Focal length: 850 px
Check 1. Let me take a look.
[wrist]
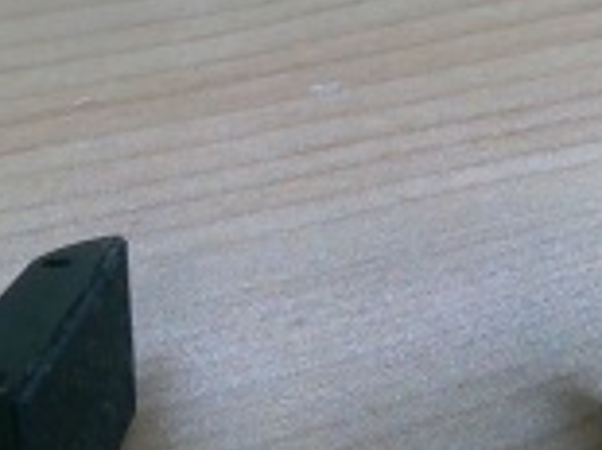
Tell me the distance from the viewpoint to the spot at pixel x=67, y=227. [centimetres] 12.0 cm
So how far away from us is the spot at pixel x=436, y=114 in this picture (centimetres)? 13.2 cm
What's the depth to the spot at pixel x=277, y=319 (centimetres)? 11.3 cm
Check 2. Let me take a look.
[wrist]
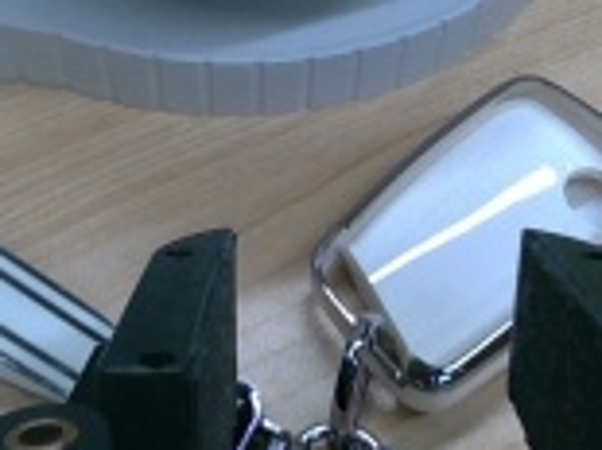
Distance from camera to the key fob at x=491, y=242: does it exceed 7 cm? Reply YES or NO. YES
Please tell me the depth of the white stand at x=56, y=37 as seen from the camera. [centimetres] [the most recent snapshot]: 16.7 cm
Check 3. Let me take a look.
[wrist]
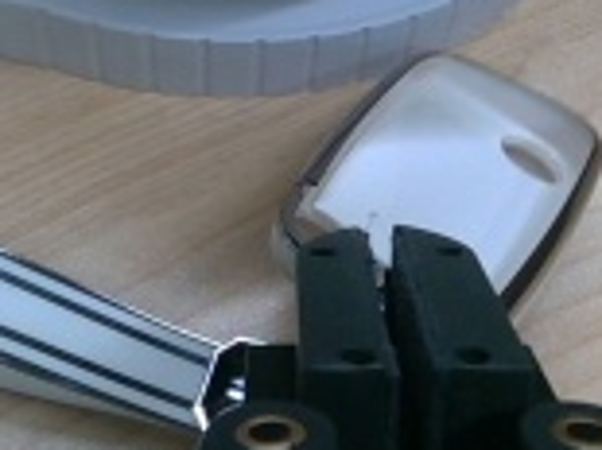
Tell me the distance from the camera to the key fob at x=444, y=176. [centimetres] 14.3 cm
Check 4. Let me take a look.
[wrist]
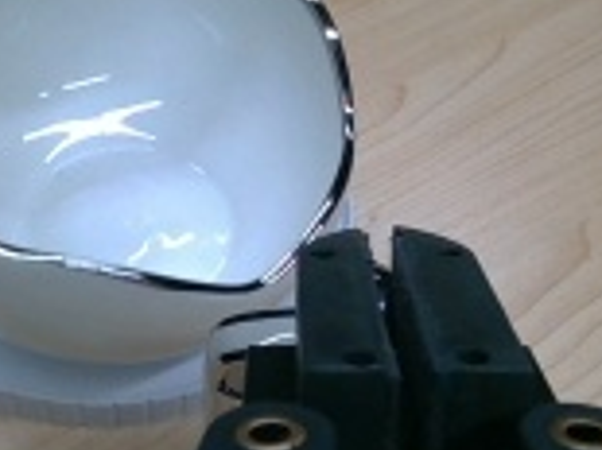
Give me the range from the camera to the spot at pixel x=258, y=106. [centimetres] 28.2 cm
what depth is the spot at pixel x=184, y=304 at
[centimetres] 20.1 cm
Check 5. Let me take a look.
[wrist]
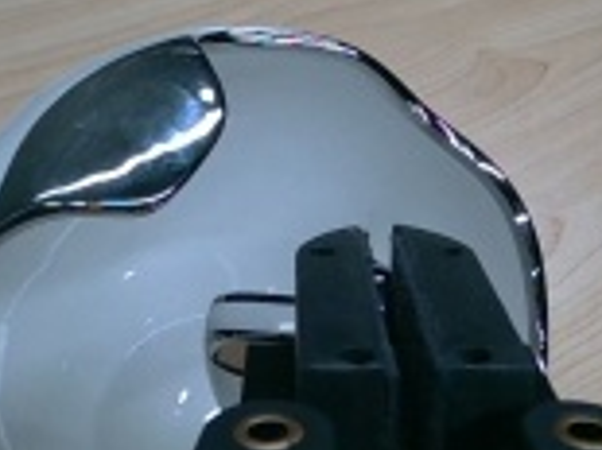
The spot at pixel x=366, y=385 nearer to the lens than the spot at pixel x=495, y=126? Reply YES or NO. YES
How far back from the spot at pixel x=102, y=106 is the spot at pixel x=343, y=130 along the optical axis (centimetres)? 5.0 cm
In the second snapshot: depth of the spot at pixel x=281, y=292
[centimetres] 15.4 cm
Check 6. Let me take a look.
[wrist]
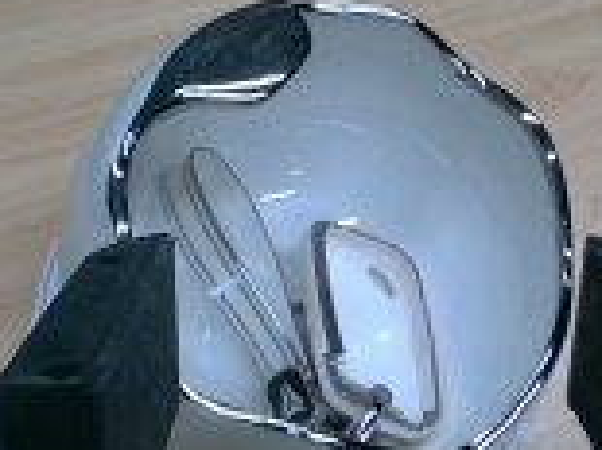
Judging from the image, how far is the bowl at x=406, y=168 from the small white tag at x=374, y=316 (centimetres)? 4.7 cm
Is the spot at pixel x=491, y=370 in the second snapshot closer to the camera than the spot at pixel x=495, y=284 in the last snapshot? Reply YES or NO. YES
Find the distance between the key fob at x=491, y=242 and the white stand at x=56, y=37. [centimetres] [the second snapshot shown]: 9.3 cm
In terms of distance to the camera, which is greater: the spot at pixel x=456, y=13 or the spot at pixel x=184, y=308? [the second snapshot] the spot at pixel x=456, y=13
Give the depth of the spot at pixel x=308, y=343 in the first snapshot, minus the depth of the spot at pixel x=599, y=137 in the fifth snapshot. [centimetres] -21.3 cm
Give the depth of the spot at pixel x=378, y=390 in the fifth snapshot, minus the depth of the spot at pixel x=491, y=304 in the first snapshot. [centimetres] -3.5 cm
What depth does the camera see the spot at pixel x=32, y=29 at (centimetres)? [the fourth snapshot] 26.1 cm
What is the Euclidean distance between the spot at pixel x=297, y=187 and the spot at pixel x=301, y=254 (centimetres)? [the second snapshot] 1.5 cm
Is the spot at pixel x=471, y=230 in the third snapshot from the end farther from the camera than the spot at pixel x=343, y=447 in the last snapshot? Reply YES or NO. YES
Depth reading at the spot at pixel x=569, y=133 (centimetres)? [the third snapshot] 15.1 cm
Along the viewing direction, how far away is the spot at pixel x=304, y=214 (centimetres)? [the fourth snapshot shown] 24.0 cm
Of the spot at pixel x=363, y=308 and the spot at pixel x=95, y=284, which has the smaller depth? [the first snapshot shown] the spot at pixel x=95, y=284
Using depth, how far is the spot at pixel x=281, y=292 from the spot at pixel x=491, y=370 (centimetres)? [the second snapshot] 4.0 cm
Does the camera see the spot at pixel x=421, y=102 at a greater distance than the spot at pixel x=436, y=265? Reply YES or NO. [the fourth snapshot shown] YES
